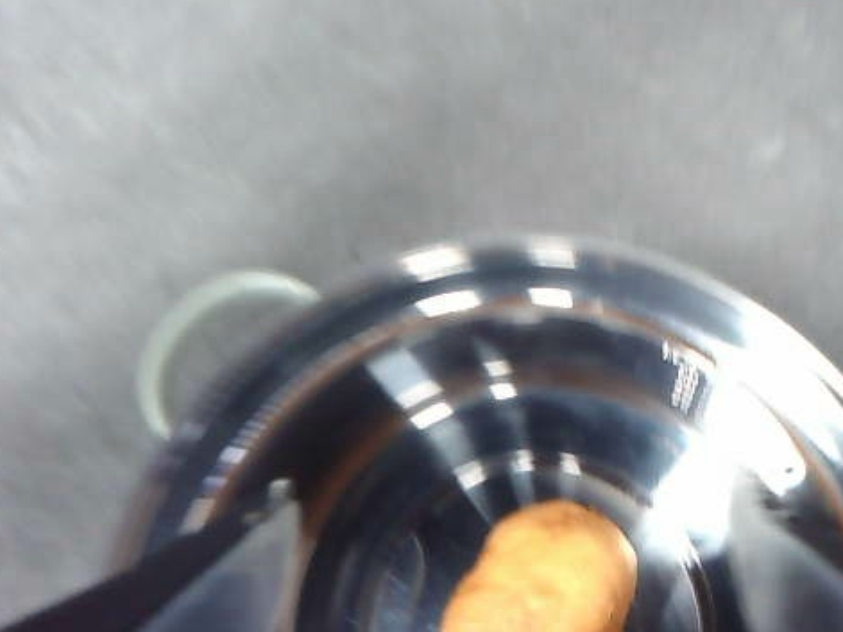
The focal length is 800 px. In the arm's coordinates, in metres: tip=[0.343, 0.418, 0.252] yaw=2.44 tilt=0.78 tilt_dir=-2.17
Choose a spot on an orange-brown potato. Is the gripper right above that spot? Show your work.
Orange-brown potato: at (537, 631)
Where the gripper would land: (552, 601)
Error right in the picture ≈ -0.005 m
Error up in the picture ≈ -0.010 m
Picture right, in the arm's axes = (cos(yaw), sin(yaw)) = (cos(2.44), sin(2.44)) = (-0.764, 0.645)
Picture up, in the arm's axes = (-sin(yaw), cos(yaw)) = (-0.645, -0.764)
Move = error right · picture right + error up · picture up = -0.005 · (-0.764, 0.645) + (-0.010) · (-0.645, -0.764) = (0.010, 0.004) m
New position = tip + move = (0.343, 0.418) + (0.010, 0.004) = (0.353, 0.422) m
Length of the move = √(0.010² + 0.004²) = 0.011 m
Lined up (within 0.02 m)? 0.011 < 0.02, so yes
